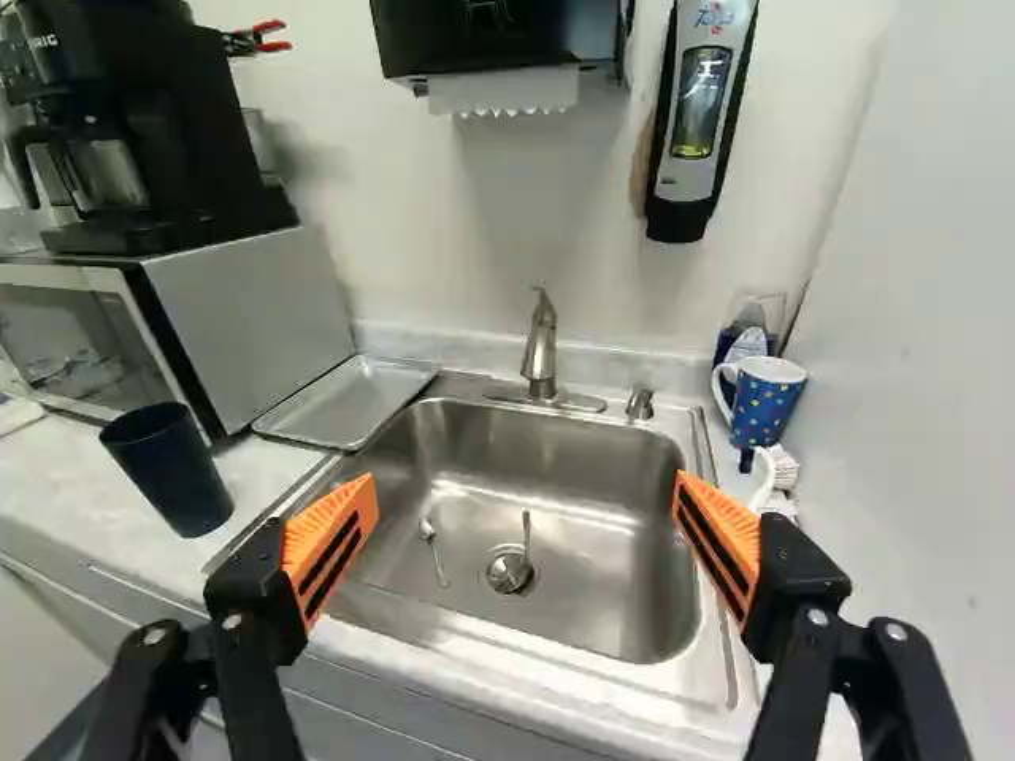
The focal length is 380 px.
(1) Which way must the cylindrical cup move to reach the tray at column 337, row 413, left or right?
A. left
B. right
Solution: B
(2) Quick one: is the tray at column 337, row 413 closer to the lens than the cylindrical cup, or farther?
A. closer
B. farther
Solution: B
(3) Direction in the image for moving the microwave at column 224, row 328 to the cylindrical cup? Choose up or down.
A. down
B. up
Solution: A
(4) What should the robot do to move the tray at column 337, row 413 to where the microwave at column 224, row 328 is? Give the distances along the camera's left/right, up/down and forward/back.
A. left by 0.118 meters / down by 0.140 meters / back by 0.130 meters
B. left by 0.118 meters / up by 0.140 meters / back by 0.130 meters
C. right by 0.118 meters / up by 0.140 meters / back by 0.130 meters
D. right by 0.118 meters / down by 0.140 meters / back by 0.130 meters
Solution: B
